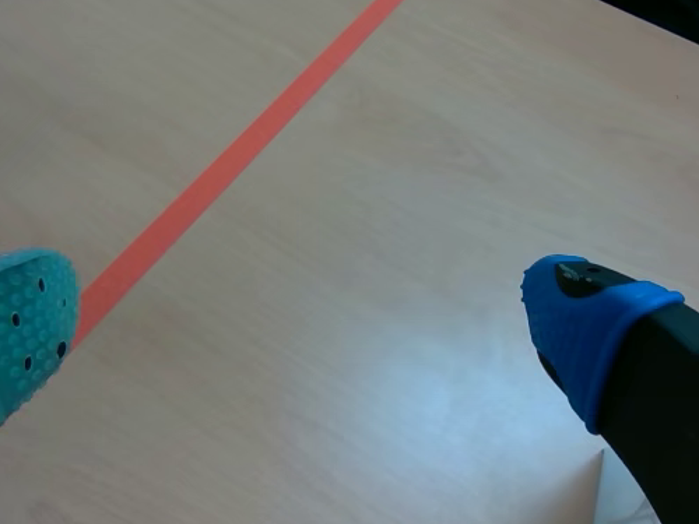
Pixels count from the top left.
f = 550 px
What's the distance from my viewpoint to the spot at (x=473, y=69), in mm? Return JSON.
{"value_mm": 467}
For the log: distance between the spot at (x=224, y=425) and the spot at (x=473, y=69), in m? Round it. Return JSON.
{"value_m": 0.35}
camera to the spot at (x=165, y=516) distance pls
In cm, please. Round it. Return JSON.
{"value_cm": 27}
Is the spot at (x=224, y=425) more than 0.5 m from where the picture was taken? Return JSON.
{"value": false}
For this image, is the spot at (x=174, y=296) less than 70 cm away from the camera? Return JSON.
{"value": true}
